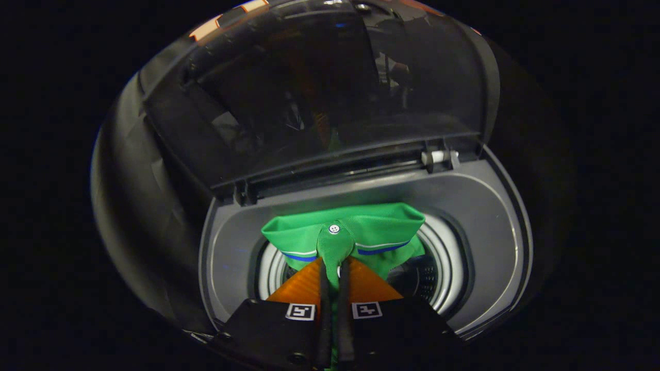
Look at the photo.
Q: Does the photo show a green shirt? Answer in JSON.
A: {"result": true}
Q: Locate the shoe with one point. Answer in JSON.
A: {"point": null}
